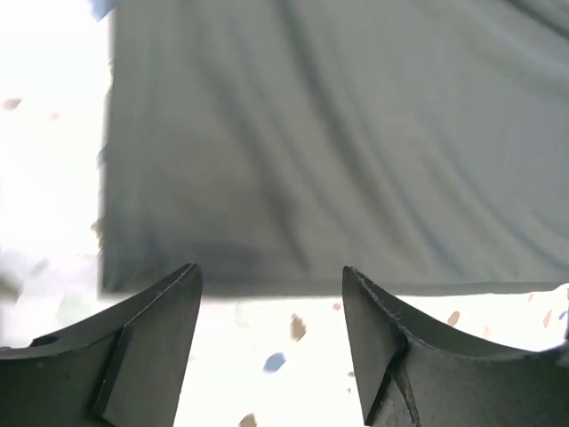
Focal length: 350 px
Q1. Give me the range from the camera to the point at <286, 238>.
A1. around 202 mm

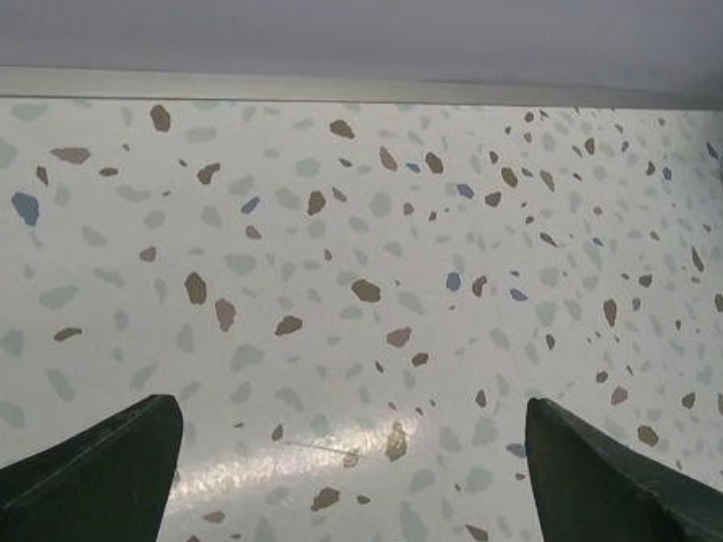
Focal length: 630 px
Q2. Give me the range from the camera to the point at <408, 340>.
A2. around 427 mm

